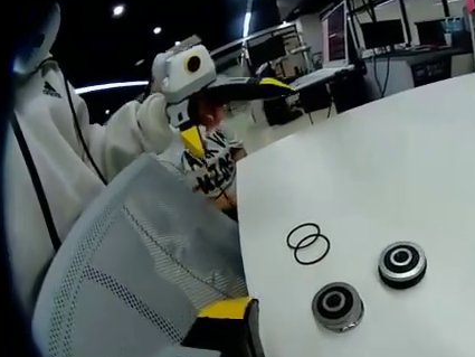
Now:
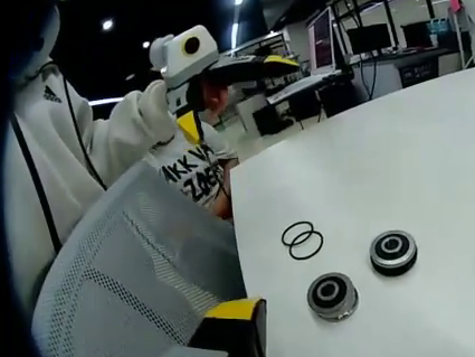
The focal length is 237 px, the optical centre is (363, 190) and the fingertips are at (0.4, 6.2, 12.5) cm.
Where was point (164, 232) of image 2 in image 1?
[166, 229]
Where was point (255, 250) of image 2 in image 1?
[259, 251]
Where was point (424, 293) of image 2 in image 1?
[432, 306]
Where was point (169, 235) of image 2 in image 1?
[171, 233]
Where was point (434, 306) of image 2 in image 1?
[441, 321]
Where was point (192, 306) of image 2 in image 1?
[193, 307]
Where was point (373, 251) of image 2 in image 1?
[382, 262]
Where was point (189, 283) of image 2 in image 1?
[190, 284]
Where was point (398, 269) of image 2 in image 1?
[407, 282]
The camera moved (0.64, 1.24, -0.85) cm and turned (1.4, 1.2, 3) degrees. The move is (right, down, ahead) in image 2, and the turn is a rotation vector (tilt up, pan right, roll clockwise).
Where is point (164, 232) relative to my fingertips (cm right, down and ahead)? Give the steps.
Match in image 1: (166, 229)
Lens distortion: too large to triangulate
Estimated depth ≈ 21.1 cm
Right of the camera ≈ -24.3 cm
Down from the camera ≈ 5.0 cm
From the fingertips = (right, down, depth) − fingertips = (-24.3, 5.0, 21.1) − (0.4, 6.2, 12.5) = (-24.7, -1.2, 8.6) cm
Is that point where the fingertips would close? no
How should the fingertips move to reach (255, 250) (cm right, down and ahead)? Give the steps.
Match in image 1: (259, 251)
Lens distortion: significant, but it mostly cancels in the depth
Corrected for the turn = (259, 251) rotated by (-1.4, -1.2, -3) degrees = (256, 263)
Shift in y = 263 − 250 = 13 px
Pixels from centre = 263 − 190 = 73 px
Depth = (focal length × move down − pixels from centre × move ahead) ÷ shift = (237 × 1.24 − 73 × (-0.85)) ÷ 13 = (293.88 − (-62.05)) ÷ 13 = 355.93 ÷ 13 = 27.4 cm
Right of the camera ≈ -13.8 cm
Down from the camera ≈ 7.5 cm
From the fingertips = (right, down, depth) − fingertips = (-13.8, 7.5, 27.4) − (0.4, 6.2, 12.5) = (-14.2, 1.3, 14.9) cm
Is that point where the fingertips would close? no
